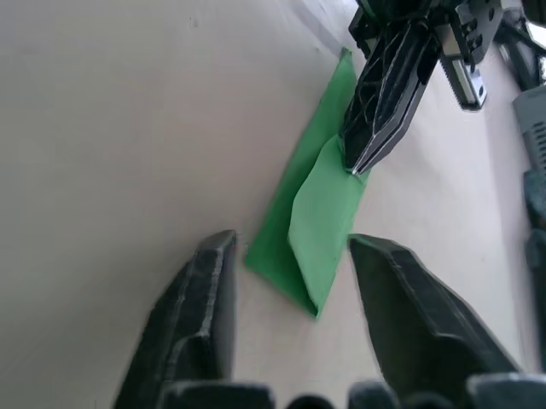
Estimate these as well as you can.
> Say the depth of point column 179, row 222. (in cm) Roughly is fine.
Around 10 centimeters.
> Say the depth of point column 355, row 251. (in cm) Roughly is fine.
Around 10 centimeters.
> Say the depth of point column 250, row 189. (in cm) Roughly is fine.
Around 12 centimeters.
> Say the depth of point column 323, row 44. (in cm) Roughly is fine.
Around 18 centimeters.
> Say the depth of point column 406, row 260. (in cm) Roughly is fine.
Around 8 centimeters.
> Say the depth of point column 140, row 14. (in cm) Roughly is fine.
Around 11 centimeters.
